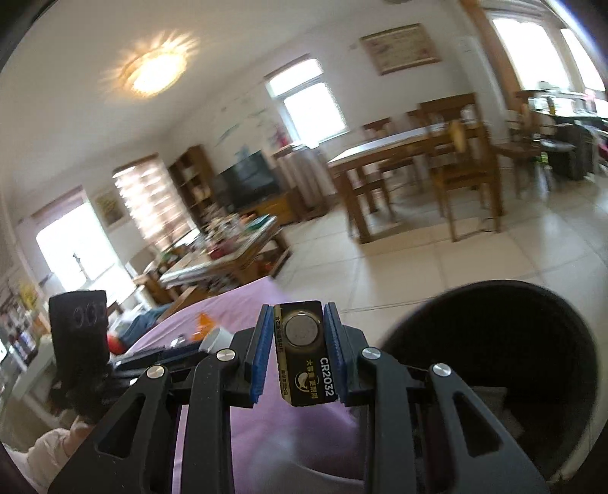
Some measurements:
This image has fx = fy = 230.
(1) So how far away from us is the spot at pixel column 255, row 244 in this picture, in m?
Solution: 2.03
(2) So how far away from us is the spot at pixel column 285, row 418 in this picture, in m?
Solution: 0.21
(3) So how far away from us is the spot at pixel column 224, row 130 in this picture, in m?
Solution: 3.42
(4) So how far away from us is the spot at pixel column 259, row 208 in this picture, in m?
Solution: 3.45
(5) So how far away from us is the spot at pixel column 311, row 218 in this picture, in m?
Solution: 3.26
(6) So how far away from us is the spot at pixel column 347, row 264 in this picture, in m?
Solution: 1.84
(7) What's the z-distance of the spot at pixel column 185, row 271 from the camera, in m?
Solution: 2.18
